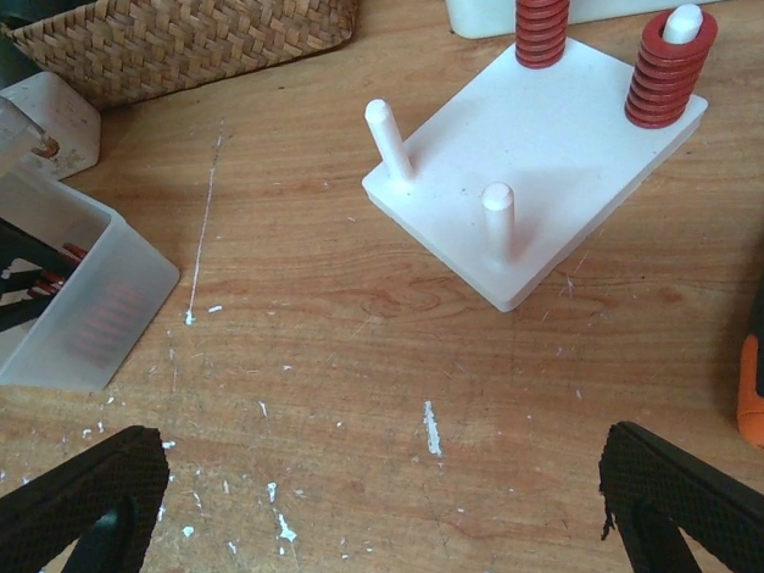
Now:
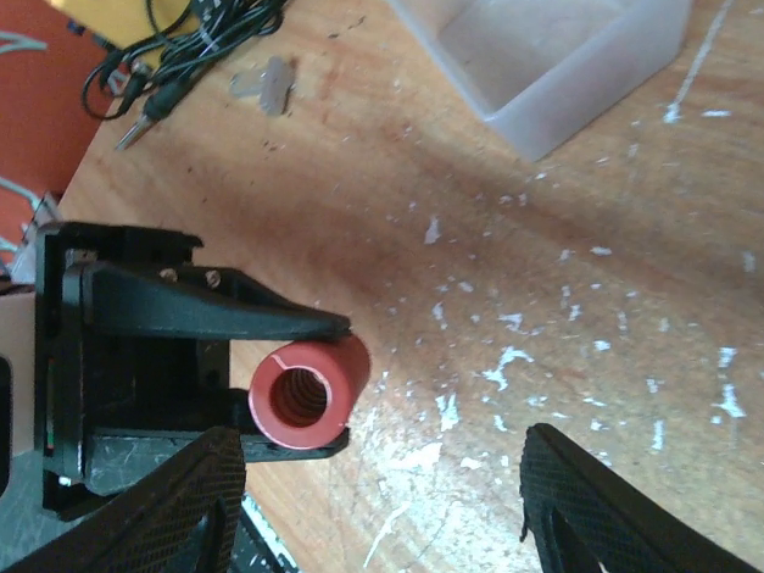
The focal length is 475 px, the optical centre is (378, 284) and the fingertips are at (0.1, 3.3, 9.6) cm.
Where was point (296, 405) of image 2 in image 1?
out of view
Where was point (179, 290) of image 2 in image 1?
out of view
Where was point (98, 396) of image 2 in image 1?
out of view
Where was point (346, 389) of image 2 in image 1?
out of view
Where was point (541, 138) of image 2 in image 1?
[89, 369]
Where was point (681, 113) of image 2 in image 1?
[194, 316]
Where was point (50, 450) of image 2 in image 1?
out of view
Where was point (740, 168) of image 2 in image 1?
[239, 342]
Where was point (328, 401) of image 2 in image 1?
out of view
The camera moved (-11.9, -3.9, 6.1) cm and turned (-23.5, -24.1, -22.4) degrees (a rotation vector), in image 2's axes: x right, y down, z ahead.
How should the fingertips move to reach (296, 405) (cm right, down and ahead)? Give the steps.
Same point in image 1: out of view, so can't triangulate
Estimated depth ≈ 14.0 cm
Right of the camera = (x - centre x) * depth / focal length = (296 - 378) * 14.0 / 475 = -2.4 cm
Down from the camera = (y - centre y) * depth / focal length = (405 - 284) * 14.0 / 475 = 3.6 cm
Offset = (right, down, depth) - fingertips = (-2.4, 3.6, 14.0) - (0.1, 3.3, 9.6) = (-2.5, 0.3, 4.4) cm
Would closing now pinch that exact spot? no
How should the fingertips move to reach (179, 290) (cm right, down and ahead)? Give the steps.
Same point in image 1: out of view, so can't triangulate
Estimated depth ≈ 14.3 cm
Right of the camera = (x - centre x) * depth / focal length = (179 - 378) * 14.3 / 475 = -6.0 cm
Down from the camera = (y - centre y) * depth / focal length = (290 - 284) * 14.3 / 475 = 0.2 cm
Offset = (right, down, depth) - fingertips = (-6.0, 0.2, 14.3) - (0.1, 3.3, 9.6) = (-6.1, -3.1, 4.7) cm
Would closing now pinch that exact spot? no
